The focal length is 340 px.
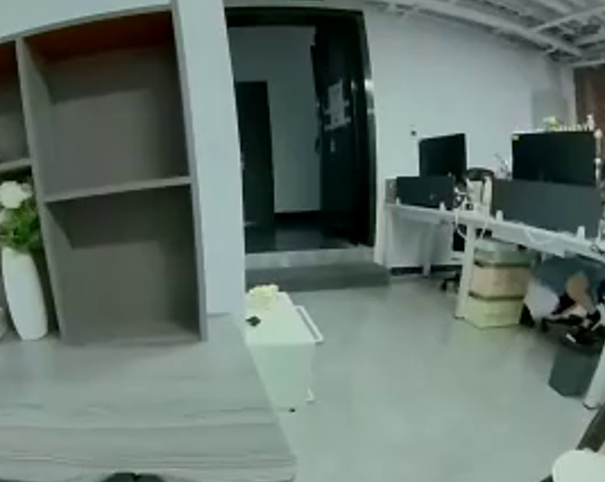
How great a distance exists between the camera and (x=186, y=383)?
421 mm

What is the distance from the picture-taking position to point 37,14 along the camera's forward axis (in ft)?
1.599

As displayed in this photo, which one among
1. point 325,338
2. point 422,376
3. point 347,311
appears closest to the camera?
point 422,376

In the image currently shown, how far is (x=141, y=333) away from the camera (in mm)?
567

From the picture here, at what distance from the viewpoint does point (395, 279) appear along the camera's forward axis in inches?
152.01

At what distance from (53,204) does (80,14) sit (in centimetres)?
38.3

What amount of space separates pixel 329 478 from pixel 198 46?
4.393 feet

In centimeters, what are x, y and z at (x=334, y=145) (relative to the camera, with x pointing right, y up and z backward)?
(39.0, 108.7, -425.3)

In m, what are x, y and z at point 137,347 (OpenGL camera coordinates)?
(-0.267, -0.177, -0.509)

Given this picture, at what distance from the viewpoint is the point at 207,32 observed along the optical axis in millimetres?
615

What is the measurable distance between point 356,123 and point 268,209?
137.1cm

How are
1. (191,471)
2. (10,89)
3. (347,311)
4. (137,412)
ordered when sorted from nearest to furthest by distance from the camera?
(191,471) < (137,412) < (10,89) < (347,311)

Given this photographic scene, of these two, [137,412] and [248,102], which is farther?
[248,102]

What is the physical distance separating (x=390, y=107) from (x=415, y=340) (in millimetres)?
2438

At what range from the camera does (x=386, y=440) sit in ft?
4.499

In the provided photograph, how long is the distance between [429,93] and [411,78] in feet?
0.821

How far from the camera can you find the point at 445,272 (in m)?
4.149

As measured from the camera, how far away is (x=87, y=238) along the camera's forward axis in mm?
574

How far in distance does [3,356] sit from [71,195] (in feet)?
1.055

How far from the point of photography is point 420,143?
3336 millimetres

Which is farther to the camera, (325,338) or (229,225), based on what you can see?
(325,338)

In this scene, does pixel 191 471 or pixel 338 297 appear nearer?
pixel 191 471

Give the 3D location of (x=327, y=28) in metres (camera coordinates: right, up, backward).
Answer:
(0.427, 2.368, -3.932)
